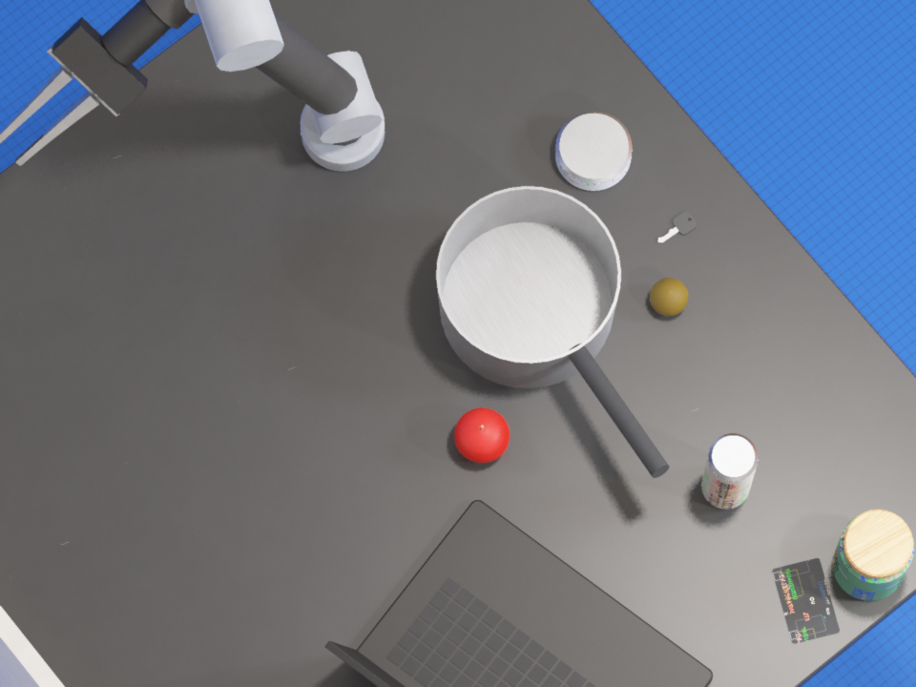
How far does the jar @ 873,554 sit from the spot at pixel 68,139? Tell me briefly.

Around 3.3 feet, point to point.

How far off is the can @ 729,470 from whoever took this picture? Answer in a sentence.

I'd estimate 14.5 feet.

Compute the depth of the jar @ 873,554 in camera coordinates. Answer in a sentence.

I'd say 14.5 feet.

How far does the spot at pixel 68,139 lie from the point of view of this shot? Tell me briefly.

Around 15.3 feet.

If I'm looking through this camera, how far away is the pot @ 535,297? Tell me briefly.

15.1 feet.

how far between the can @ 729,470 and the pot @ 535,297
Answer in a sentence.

My estimate is 1.1 feet.

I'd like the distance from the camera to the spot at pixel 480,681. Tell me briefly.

Depth: 14.7 feet.

